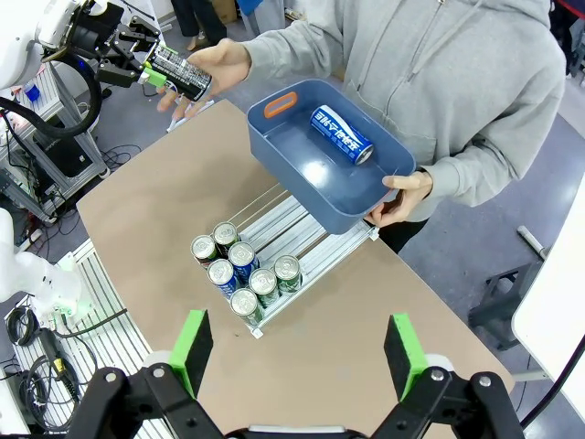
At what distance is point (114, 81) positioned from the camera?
1.263ft

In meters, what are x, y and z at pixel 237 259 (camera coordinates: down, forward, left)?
(0.062, 0.628, 0.106)

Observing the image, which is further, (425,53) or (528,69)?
(425,53)

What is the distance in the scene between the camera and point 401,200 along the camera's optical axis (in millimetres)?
540

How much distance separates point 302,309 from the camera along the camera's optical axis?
72.5 cm

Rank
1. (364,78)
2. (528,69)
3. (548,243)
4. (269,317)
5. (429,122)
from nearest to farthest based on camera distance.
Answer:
1. (528,69)
2. (429,122)
3. (364,78)
4. (269,317)
5. (548,243)

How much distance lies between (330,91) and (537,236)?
1.94 metres

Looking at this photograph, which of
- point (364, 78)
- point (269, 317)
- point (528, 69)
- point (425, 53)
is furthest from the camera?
point (269, 317)

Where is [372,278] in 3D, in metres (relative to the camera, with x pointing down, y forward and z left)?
(0.120, 0.749, -0.189)

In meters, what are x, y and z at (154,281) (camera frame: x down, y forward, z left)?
(0.134, 0.761, 0.340)

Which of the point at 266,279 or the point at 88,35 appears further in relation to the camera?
the point at 266,279

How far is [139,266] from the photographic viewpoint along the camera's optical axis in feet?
2.56

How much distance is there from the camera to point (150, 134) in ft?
6.92

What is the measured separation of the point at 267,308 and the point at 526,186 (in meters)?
2.13

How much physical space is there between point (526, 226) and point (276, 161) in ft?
6.48

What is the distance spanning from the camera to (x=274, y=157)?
0.56 metres

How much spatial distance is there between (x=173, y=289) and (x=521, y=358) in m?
1.85

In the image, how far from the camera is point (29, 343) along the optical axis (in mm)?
800

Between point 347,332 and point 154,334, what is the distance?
0.45 meters

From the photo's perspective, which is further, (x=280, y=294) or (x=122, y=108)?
(x=122, y=108)

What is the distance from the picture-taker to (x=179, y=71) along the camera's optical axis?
1.422ft

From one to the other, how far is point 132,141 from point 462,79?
2.19 m

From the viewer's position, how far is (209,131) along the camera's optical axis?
0.96 m
